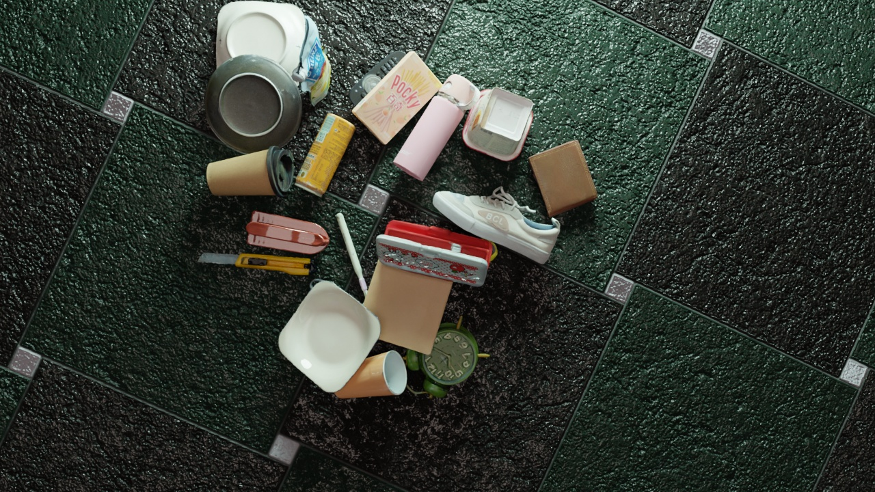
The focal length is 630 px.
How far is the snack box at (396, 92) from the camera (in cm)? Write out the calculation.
Edge pixels: (427, 66), (367, 128)
Actual size ≈ 15.8 cm
Size in pixels = √((427 - 367)² + (128 - 66)²) = 86 px
Depth = focal length · actual size / size in pixels = 630 · 15.8 / 86 = 115.7 cm
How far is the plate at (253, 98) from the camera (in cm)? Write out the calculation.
Edge pixels: (251, 55), (251, 152)
Actual size ≈ 17.7 cm
Size in pixels = 152 - 55 = 97 px
Depth = focal length · actual size / size in pixels = 630 · 17.7 / 97 = 115.0 cm
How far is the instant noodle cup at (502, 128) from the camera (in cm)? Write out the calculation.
Edge pixels: (510, 92), (486, 154)
Actual size ≈ 12.1 cm
Size in pixels = √((510 - 486)² + (154 - 92)²) = 66 px
Depth = focal length · actual size / size in pixels = 630 · 12.1 / 66 = 115.5 cm
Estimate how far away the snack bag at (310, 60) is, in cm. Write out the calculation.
Edge pixels: (305, 15), (313, 105)
Actual size ≈ 15.5 cm
Size in pixels = √((313 - 305)² + (105 - 15)²) = 90 px
Depth = focal length · actual size / size in pixels = 630 · 15.5 / 90 = 108.5 cm
